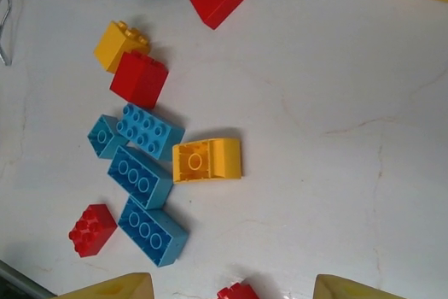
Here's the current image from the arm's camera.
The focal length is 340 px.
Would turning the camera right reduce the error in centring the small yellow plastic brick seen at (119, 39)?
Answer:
no
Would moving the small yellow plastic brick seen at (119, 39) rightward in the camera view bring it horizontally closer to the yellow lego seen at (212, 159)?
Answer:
yes
